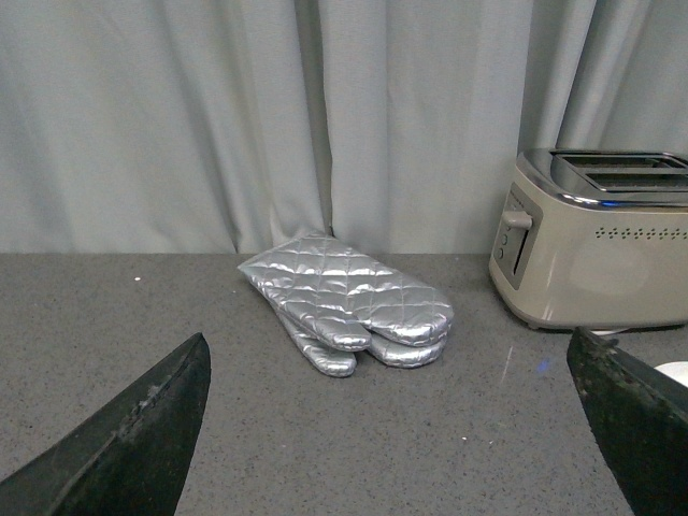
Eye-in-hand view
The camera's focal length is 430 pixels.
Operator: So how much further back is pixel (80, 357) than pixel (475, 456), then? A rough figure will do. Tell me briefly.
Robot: by 9 centimetres
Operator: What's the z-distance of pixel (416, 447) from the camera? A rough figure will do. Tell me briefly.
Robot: 39 centimetres, roughly.
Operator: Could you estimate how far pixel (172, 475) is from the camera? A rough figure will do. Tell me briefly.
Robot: That's 8 centimetres.
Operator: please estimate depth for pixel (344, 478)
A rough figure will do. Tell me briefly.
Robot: Somewhere near 37 centimetres.
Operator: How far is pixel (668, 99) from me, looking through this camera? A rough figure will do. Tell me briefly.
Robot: That's 58 centimetres.
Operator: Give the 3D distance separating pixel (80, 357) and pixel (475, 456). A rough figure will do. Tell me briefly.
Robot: Somewhere around 43 centimetres.
